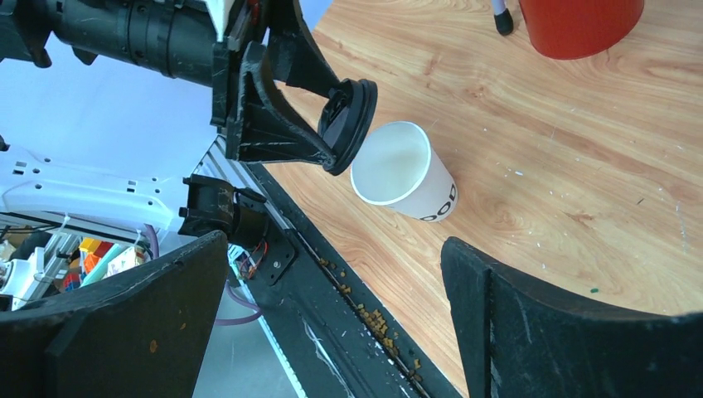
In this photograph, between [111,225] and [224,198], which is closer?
[224,198]

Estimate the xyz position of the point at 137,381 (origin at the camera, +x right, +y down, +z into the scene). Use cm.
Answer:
(-5.1, 4.5, 8.5)

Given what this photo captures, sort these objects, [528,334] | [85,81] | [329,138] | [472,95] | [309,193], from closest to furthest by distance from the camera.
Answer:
[528,334], [329,138], [472,95], [309,193], [85,81]

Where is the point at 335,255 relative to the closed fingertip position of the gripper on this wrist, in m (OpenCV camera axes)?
(-0.012, 0.065, 0.357)

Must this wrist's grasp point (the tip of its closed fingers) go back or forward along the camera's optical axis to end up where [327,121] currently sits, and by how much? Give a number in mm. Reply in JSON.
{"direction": "forward", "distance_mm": 182}

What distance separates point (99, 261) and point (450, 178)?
86.1 cm

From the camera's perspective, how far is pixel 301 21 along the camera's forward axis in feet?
0.928

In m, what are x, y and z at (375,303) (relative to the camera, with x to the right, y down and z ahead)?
(0.035, 0.133, 0.447)

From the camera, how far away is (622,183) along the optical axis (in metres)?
0.321

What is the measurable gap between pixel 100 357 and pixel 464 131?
1.398ft

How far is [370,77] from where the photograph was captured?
0.565 m

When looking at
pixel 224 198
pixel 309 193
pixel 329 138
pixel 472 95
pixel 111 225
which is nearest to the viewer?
pixel 329 138

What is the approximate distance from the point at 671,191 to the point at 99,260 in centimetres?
104.1

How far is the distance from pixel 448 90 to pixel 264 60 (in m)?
0.324

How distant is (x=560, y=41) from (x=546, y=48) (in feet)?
0.079

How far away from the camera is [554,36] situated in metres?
0.367

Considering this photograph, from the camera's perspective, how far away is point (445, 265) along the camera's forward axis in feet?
0.461

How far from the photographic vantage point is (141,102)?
0.675 meters

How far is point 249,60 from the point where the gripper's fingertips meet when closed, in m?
0.119

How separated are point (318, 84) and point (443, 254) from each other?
9.09 inches

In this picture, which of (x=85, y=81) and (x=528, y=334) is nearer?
(x=528, y=334)

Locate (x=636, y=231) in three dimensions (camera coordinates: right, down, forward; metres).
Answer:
(0.249, 0.030, 0.304)

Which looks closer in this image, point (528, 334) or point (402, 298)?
point (528, 334)

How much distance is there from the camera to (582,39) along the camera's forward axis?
358mm

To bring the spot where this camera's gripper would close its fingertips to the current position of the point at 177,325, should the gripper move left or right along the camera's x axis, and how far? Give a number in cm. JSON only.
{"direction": "left", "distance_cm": 4.5}

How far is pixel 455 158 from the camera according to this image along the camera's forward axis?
43.0 cm

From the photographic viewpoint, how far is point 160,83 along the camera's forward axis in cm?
67.8
